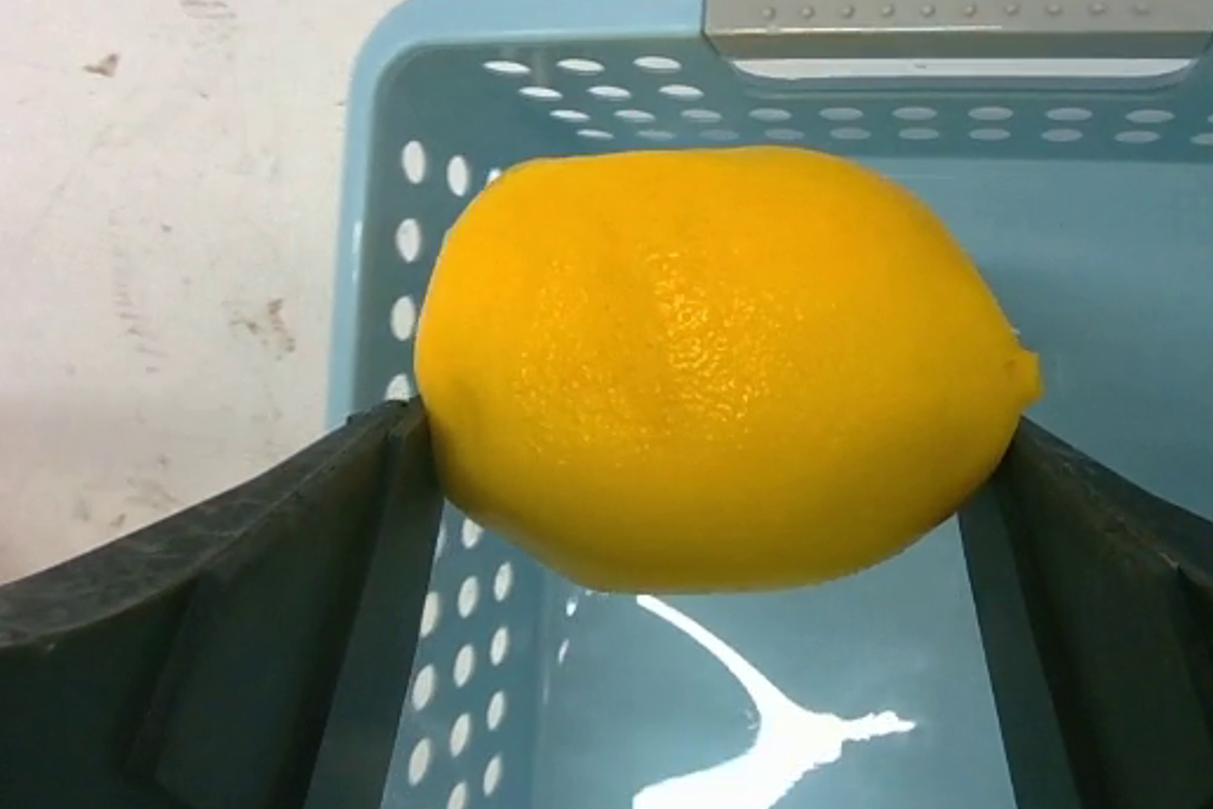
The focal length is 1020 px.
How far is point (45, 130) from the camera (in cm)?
30.1
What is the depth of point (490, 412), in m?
0.118
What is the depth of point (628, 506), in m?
0.114
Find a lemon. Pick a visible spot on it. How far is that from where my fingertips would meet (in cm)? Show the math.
Where the fingertips would meet: pixel (700, 427), depth ≈ 14.9 cm
Lemon: pixel (732, 375), depth ≈ 11.1 cm
Forward = object depth - fingertip depth = 11.1 - 14.9 = -3.8 cm
Right of the fingertips ≈ 0.4 cm
Down from the fingertips ≈ -1.0 cm
Distance = sqrt(forward^2 + right^2 + down^2) = sqrt((-3.8)^2 + 0.4^2 + (-1.0)^2) = 3.9 cm
